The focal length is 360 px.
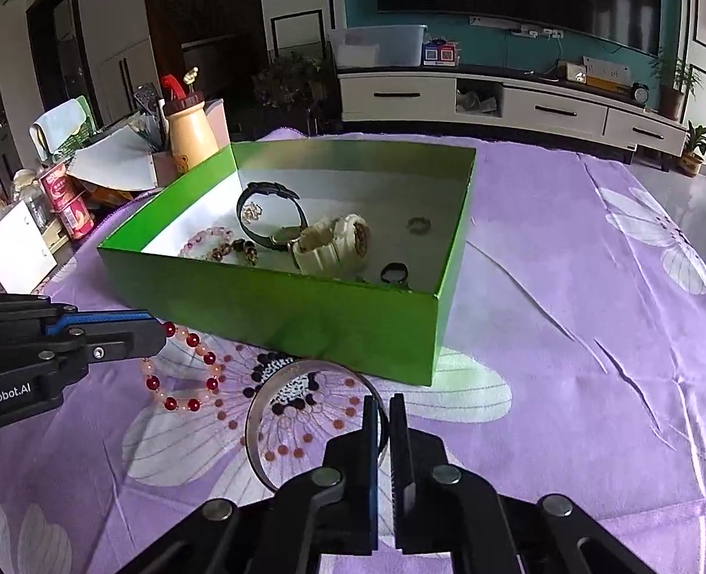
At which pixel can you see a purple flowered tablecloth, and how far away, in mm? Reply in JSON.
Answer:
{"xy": [593, 343], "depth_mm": 207}

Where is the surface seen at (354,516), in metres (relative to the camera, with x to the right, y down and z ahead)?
(-0.001, 0.050, 0.067)

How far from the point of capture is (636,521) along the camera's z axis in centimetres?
11.2

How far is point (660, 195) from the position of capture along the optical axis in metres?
1.290

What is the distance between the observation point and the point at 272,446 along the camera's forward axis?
7.29 inches

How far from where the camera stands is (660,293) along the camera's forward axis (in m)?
0.233

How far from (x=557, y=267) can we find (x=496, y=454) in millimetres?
181

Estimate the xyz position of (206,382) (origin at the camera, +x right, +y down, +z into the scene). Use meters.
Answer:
(-0.101, 0.062, 0.223)

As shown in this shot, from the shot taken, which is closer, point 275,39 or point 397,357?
point 397,357

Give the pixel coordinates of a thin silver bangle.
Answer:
[274,401]

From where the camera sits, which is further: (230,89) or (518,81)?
(230,89)

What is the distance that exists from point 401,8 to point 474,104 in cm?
70.2

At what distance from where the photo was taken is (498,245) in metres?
0.300

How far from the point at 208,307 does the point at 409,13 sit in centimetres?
210.1

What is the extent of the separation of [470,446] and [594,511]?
0.268 feet

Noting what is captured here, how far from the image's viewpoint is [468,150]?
0.293m

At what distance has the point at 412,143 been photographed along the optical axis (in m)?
0.309

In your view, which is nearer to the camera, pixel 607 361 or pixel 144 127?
pixel 607 361

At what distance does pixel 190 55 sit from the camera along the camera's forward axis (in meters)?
2.422
